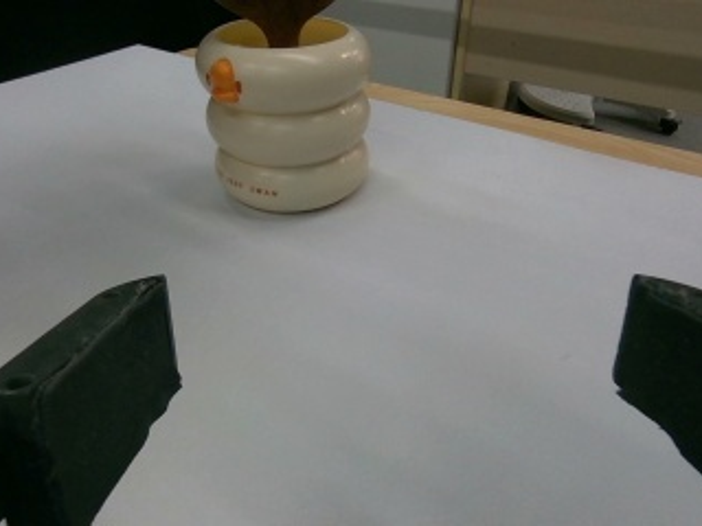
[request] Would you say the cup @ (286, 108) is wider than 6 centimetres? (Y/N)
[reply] Y
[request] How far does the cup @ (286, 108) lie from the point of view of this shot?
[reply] 25.7 centimetres
